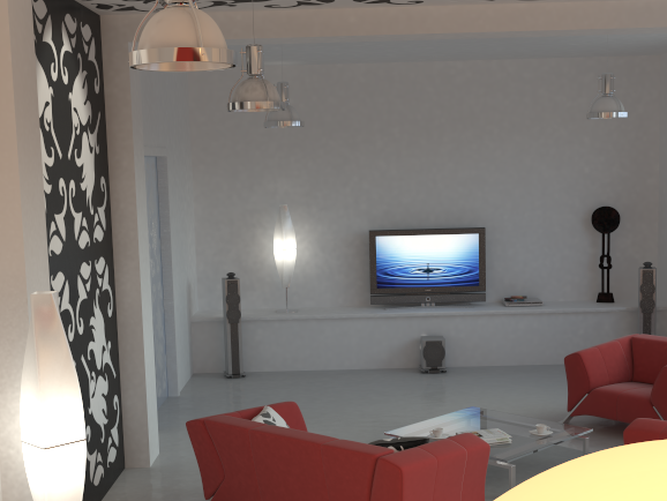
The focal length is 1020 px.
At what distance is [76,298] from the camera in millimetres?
6816

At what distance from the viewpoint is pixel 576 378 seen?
8795 millimetres

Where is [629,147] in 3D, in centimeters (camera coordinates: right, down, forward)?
(348, -121, 1208)

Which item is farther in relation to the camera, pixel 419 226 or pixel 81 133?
pixel 419 226

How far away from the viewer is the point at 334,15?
25.4 ft

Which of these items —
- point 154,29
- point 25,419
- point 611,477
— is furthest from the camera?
point 25,419

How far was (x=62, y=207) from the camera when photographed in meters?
6.57

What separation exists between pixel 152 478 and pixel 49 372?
3167 millimetres

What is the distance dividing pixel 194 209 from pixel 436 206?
9.44 ft

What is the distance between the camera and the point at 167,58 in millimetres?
3460

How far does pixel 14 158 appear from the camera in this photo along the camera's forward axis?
5075 mm

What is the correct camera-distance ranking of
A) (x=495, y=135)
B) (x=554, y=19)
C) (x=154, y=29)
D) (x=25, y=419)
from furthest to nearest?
(x=495, y=135)
(x=554, y=19)
(x=25, y=419)
(x=154, y=29)

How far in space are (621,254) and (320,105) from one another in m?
3.99

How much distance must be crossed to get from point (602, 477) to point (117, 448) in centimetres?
626

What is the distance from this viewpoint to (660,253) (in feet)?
39.6

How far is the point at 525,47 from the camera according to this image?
35.5ft

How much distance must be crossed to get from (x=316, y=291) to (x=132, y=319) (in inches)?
178

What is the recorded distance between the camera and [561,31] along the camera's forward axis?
7861 mm

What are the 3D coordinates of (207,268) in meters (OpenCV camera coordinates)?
(-1.51, 0.22, 12.26)

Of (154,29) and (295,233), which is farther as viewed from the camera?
(295,233)

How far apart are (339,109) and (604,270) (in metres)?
3.63

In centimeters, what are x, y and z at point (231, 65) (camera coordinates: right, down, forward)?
(-37, -67, 374)

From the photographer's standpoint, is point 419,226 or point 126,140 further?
point 419,226
